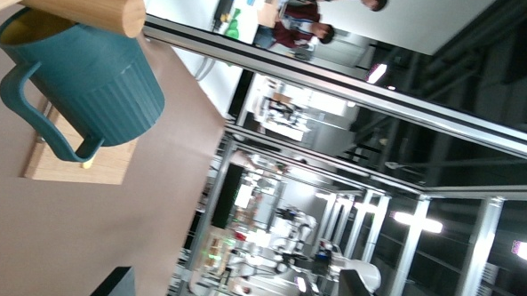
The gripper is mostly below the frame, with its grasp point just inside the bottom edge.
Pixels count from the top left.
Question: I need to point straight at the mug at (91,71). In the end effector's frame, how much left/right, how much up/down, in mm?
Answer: 100 millimeters left, then 113 millimeters up

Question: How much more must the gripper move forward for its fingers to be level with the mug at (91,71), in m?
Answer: approximately 0.072 meters

